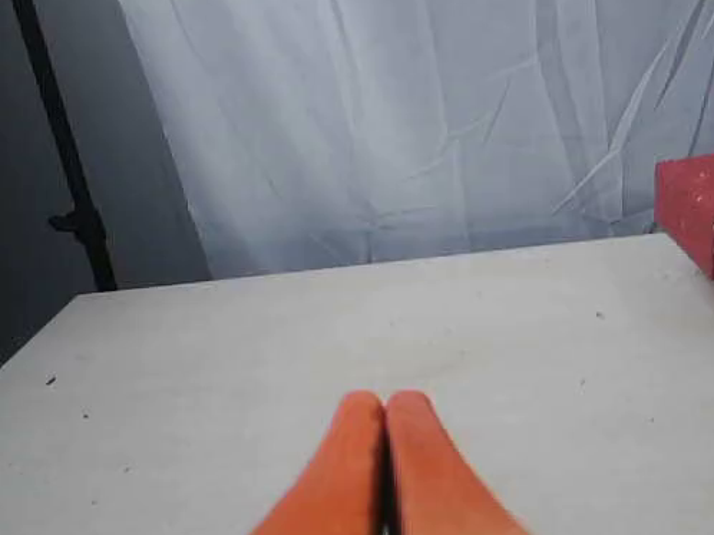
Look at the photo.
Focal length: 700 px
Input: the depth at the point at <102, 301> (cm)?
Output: 74.1 centimeters
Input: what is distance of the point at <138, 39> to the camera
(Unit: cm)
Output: 70.5 centimeters
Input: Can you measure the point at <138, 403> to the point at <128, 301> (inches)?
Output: 8.1 inches
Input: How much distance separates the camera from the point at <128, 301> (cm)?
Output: 72.9 centimeters
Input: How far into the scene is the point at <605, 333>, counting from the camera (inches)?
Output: 20.3 inches
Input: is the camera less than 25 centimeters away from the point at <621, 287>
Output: no
